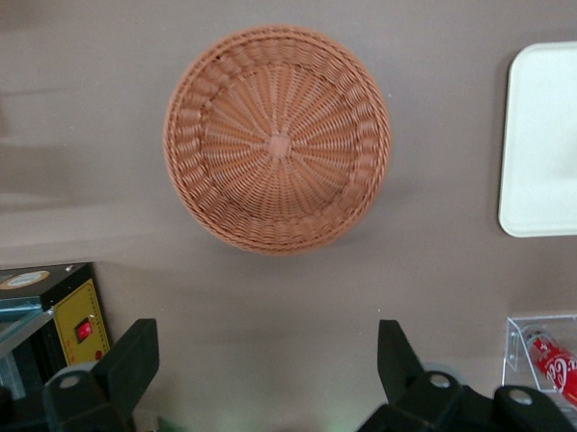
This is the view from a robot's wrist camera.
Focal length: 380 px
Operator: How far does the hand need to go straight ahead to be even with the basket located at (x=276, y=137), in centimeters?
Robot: 37.6
